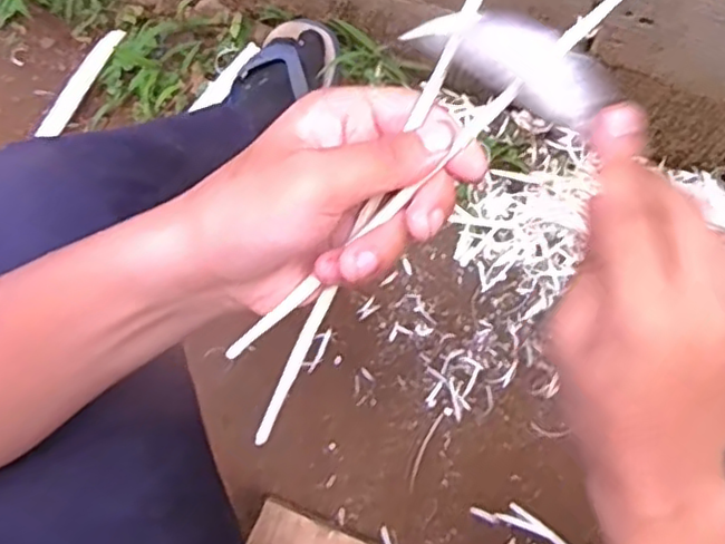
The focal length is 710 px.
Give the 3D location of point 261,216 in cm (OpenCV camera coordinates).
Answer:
(-3.5, -2.1, 25.8)

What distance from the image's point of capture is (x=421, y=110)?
279mm

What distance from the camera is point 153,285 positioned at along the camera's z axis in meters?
0.29

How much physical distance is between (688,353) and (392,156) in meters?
0.13

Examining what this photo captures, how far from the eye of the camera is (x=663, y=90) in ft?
1.97

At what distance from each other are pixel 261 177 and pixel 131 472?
8.73 inches

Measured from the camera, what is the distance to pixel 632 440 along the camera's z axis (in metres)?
0.27

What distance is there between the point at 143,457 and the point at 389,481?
0.37 metres

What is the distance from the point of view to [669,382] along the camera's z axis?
0.857 ft

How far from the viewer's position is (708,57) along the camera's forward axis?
51.4 cm

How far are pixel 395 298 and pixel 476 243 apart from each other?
0.350 ft

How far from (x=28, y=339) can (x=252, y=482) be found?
47.7cm

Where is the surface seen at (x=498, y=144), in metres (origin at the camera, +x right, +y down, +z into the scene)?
(0.158, -0.150, 0.798)

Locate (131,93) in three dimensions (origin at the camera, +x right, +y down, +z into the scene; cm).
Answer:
(-30.4, -24.4, 96.2)

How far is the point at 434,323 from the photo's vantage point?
77.7cm

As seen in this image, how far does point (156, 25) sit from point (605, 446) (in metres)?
0.85

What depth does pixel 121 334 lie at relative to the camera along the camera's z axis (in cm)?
31.0

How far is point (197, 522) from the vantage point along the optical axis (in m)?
0.46
